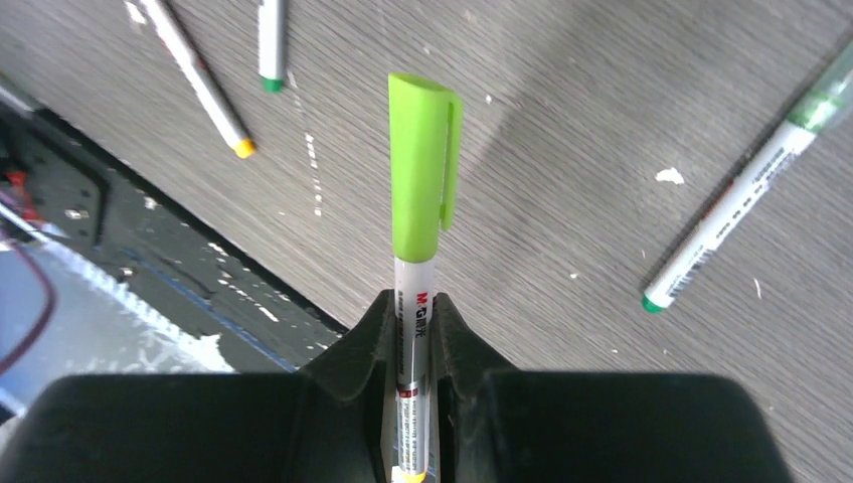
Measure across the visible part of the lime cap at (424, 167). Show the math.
Actual span ≈ 1.5 cm
Endpoints: (391, 168), (457, 167)
Span in pixels = √((457 - 391)² + (168 - 167)²) = 66 px
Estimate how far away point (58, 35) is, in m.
0.257
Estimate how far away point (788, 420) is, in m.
0.213
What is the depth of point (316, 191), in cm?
24.6
